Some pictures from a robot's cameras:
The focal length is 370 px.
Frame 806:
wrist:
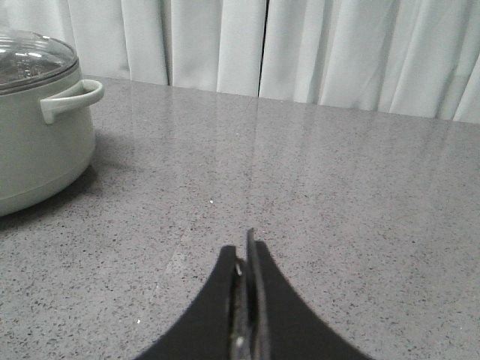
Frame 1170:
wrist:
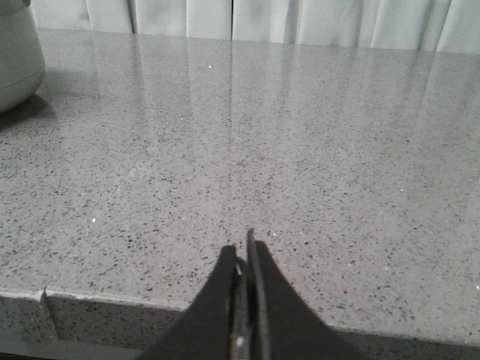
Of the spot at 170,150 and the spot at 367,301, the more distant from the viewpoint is the spot at 170,150.
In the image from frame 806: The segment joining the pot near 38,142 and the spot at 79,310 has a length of 0.165 m.
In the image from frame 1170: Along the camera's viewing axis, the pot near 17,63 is 0.345 m out.
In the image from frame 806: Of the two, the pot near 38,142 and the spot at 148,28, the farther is the spot at 148,28.
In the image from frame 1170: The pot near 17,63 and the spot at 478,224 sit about 0.401 m from each other.
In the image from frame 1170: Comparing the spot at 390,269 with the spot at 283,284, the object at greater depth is the spot at 390,269.
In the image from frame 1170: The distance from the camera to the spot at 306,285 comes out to 0.197 m.
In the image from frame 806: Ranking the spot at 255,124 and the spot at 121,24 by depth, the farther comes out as the spot at 121,24.
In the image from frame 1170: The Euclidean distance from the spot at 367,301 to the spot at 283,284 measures 0.122 m.
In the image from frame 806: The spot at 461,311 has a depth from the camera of 0.316 m.
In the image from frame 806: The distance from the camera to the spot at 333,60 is 0.721 m.
